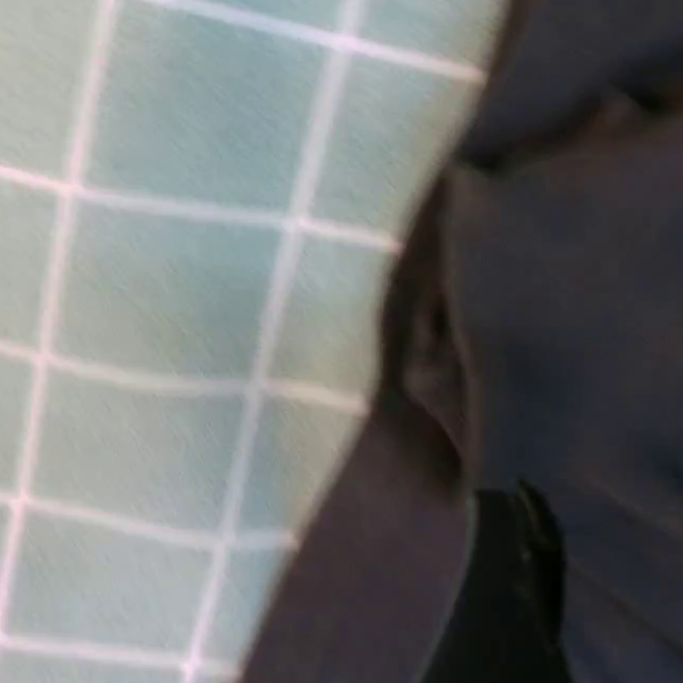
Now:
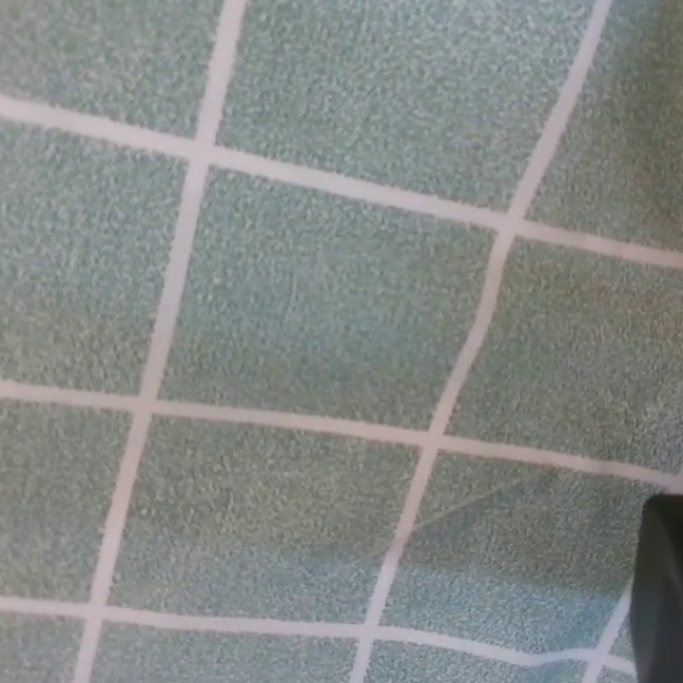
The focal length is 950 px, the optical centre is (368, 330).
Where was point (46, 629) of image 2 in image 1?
out of view
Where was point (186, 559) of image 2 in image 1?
out of view
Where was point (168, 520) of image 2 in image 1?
out of view
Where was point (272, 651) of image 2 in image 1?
out of view
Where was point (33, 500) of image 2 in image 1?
out of view
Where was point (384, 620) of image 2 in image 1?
out of view
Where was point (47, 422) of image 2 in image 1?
out of view
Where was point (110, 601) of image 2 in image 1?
out of view
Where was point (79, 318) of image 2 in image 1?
out of view
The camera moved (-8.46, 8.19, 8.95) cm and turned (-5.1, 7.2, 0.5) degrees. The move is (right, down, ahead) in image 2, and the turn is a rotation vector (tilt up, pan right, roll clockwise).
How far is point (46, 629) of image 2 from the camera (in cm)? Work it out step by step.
In image 1: out of view, so can't triangulate
Depth by eye ~ 15.7 cm
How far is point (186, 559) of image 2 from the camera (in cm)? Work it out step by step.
In image 1: out of view, so can't triangulate
Depth by eye ~ 15.7 cm
